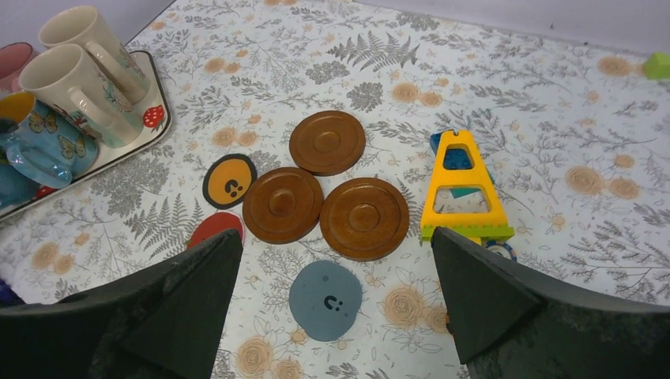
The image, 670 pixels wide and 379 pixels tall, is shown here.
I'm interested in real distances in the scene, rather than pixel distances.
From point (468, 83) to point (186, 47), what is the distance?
1.764ft

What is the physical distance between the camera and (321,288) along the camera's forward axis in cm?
39.4

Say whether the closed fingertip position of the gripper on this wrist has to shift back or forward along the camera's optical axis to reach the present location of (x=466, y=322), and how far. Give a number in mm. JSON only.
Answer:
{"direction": "back", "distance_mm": 37}

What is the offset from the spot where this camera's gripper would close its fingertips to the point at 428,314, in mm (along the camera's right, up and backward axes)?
(97, -111, -213)

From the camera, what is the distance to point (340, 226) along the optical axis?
42.0cm

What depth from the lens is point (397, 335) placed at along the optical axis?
14.09 inches

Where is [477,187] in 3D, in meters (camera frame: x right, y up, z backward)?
(0.165, 0.007, -0.404)

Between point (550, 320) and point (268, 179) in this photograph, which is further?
point (268, 179)

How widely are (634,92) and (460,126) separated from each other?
23.2cm

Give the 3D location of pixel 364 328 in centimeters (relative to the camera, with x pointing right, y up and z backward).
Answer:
(2.8, -14.5, -36.7)

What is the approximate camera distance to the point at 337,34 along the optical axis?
0.61 meters

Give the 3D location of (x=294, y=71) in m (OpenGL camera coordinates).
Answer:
(-0.075, 0.209, -0.584)

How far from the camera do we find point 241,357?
1.223 ft

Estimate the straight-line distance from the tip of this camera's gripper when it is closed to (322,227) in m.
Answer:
0.27

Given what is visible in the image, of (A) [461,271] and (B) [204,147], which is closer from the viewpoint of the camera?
(A) [461,271]

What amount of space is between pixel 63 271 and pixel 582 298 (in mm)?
590

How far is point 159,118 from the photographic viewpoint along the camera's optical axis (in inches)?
22.64

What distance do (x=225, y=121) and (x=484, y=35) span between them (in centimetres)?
44.3

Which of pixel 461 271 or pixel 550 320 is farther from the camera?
pixel 461 271

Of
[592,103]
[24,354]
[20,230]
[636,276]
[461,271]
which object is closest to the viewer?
[24,354]

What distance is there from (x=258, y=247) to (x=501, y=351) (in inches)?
14.78

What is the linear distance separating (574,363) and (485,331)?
1.46 inches

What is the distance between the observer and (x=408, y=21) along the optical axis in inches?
23.52

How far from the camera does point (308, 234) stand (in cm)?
43.2

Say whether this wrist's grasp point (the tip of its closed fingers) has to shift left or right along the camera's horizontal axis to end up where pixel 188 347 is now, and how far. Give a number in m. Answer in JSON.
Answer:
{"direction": "left", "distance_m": 0.043}

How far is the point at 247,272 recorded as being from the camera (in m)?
0.42

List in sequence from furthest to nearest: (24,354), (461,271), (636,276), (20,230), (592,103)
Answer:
(20,230)
(592,103)
(636,276)
(461,271)
(24,354)
